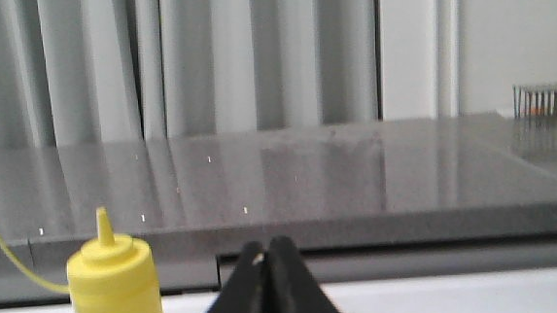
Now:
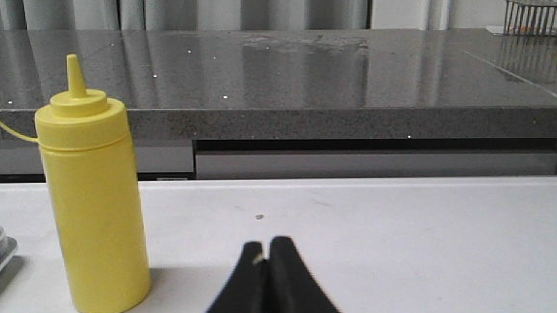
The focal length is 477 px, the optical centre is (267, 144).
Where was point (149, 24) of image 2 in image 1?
[171, 130]
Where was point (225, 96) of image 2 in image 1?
[245, 209]
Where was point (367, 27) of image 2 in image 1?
[380, 117]
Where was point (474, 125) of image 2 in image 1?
[496, 224]
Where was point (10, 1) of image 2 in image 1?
[41, 120]
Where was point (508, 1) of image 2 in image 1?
[515, 87]
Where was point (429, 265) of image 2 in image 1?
out of view
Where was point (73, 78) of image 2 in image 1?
[102, 229]
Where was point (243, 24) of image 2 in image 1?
[259, 124]
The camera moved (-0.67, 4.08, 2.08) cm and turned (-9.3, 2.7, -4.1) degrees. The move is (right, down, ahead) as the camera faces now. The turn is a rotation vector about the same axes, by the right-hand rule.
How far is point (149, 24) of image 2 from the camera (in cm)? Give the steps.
Same point in image 1: (171, 130)
Lens distortion: small
With the camera's turn undone = (171, 130) rotated by (9.3, -2.7, 4.1) degrees = (149, 43)
Disparity in y = 43 − 24 = 19 px
Pixels from centre = 43 − 144 = -101 px
Depth = (focal length × move down − pixels from centre × move ahead) / disparity = (477 × 4.08 − (-101) × 2.08) / 19 = (1946.16 − (-210.08)) / 19 = 2156.24 / 19 = 113.5 cm
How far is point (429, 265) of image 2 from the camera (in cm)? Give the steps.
Same point in image 1: out of view, so can't triangulate
Depth ≈ 43.5 cm
